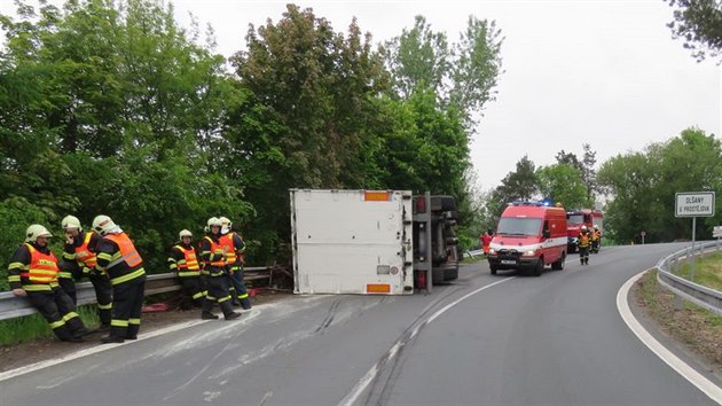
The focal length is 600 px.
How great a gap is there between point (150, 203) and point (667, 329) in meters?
9.83

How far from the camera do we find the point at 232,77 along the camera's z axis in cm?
1655

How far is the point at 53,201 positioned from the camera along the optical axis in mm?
10578

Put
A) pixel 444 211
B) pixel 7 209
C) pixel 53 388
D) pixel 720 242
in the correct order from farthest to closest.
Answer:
pixel 720 242
pixel 444 211
pixel 7 209
pixel 53 388

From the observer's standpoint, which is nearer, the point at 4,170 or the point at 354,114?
the point at 4,170

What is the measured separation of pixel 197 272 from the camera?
10953 millimetres

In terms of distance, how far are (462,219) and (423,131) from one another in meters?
8.42

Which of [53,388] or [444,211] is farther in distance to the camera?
[444,211]

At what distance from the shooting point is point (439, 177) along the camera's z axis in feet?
85.2

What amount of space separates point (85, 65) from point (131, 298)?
6186 millimetres

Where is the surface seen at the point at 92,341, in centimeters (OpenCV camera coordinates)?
(-362, 186, 802)

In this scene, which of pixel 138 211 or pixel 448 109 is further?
pixel 448 109

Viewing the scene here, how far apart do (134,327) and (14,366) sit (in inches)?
66.2

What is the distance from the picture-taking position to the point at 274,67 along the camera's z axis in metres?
17.7

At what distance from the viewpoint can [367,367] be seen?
6.73 metres

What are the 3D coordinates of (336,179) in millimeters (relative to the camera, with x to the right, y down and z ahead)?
(-794, -757, 19188)

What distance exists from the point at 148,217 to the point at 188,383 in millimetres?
7543

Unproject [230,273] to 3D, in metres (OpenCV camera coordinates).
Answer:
(-2.38, 1.29, 10.88)

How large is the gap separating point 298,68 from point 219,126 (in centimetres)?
302

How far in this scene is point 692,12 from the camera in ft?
59.0

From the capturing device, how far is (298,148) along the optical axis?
1730cm

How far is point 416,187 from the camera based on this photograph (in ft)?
82.5

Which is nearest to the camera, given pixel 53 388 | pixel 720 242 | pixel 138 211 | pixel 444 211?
pixel 53 388
